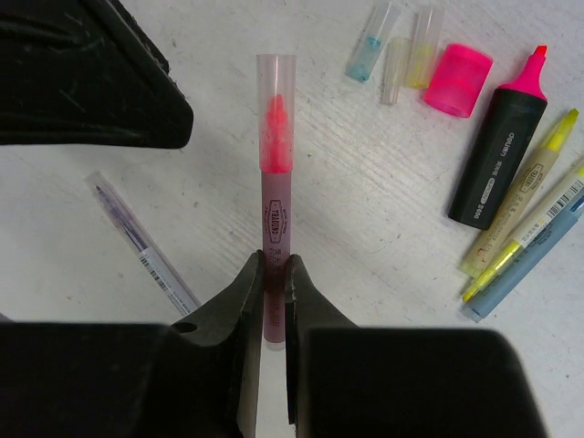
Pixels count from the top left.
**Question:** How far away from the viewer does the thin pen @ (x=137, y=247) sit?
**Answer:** 21.6 centimeters

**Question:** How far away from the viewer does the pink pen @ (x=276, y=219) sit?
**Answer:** 13.2 centimeters

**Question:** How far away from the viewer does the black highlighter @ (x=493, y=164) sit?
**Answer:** 19.0 centimeters

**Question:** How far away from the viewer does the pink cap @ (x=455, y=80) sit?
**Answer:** 18.3 centimeters

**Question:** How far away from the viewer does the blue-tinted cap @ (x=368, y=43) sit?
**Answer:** 19.4 centimeters

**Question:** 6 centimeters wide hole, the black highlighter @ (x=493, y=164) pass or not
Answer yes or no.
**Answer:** yes

